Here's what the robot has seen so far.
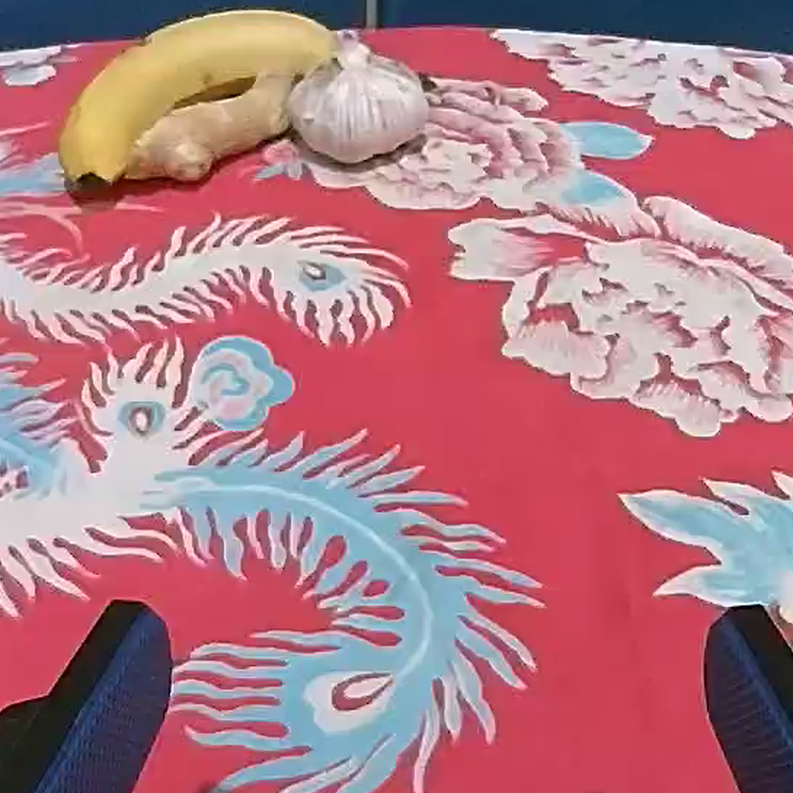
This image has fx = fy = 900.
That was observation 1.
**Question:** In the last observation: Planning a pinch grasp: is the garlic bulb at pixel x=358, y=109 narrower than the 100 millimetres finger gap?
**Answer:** yep

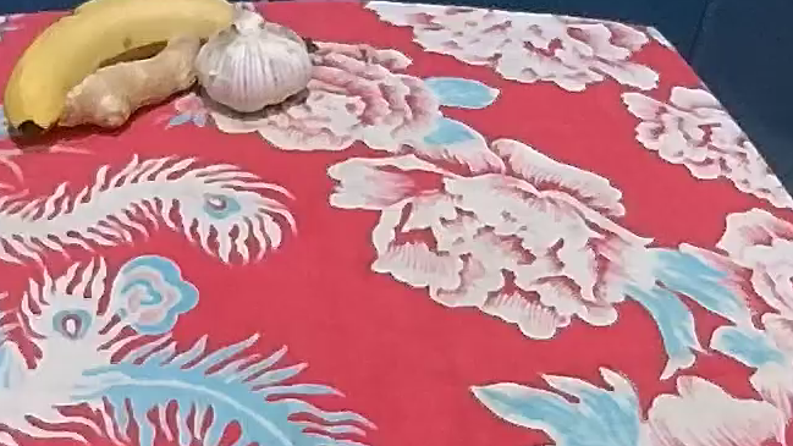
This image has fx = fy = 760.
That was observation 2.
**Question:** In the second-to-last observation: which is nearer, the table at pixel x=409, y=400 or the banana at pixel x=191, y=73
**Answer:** the table

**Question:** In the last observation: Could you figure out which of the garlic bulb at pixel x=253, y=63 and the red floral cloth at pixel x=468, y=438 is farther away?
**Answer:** the garlic bulb

